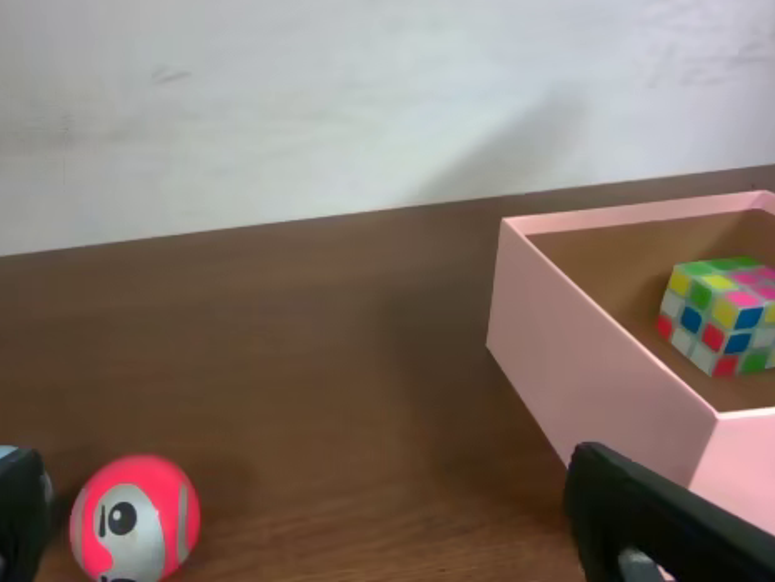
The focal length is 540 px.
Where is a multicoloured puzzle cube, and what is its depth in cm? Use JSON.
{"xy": [735, 307], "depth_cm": 31.7}
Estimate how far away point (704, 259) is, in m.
0.367
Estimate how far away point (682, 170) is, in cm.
68.3
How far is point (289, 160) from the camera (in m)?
0.602
